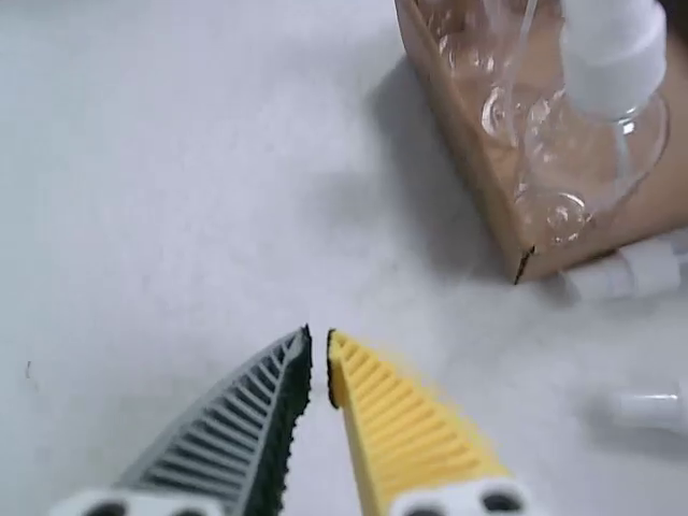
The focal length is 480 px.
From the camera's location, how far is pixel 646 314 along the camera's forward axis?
0.202 meters

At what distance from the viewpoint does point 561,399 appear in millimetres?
200

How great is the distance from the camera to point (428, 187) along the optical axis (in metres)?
0.248

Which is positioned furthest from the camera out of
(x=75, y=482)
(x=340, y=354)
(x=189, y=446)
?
(x=75, y=482)

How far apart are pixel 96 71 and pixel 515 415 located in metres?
0.356

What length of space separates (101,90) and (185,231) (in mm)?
144

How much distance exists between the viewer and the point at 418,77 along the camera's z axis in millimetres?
269

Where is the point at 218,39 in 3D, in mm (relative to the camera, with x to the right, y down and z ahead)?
(-86, -147, 328)

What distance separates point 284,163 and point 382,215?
0.069m

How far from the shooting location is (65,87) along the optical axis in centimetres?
35.8

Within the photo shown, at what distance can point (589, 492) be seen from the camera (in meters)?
0.188

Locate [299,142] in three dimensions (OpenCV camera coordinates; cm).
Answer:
(-2.7, -6.7, 28.0)

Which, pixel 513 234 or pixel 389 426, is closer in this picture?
pixel 389 426

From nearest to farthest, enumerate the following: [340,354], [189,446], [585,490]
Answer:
[189,446], [340,354], [585,490]

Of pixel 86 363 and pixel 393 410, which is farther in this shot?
pixel 86 363

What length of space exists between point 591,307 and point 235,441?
0.568ft

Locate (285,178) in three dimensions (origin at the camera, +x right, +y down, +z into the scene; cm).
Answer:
(-3.4, -4.5, 27.4)

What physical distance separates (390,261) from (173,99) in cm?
19.0

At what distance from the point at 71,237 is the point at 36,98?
0.135 meters

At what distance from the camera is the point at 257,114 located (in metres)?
0.296

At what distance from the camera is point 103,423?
0.844ft

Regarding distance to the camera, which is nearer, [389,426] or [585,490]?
[389,426]

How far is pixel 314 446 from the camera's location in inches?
8.75
